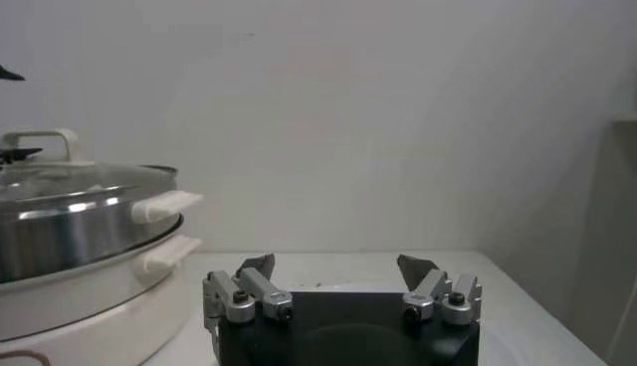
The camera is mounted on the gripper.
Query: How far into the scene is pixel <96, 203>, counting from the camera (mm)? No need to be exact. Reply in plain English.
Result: I'd say 323 mm.
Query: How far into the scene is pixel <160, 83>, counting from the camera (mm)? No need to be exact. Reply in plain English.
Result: I'd say 682 mm.
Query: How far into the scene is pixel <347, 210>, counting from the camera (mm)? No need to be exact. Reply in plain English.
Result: I'd say 713 mm.
